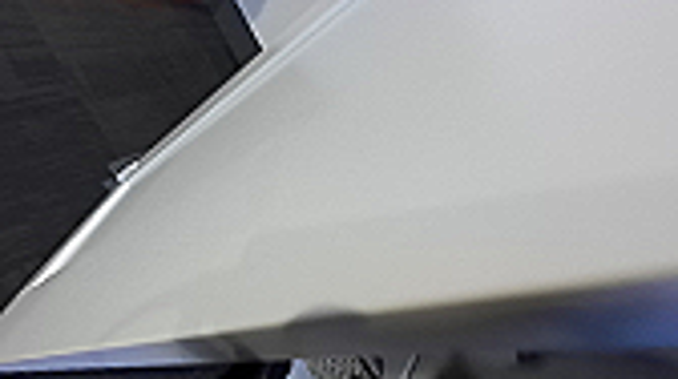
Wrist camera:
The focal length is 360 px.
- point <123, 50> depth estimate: 82.4 centimetres
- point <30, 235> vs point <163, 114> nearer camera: Point <30, 235>
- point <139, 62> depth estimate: 84.4 centimetres
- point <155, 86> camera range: 85.7 centimetres
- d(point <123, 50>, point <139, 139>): 21.7 centimetres
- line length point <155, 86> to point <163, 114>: 7.2 centimetres
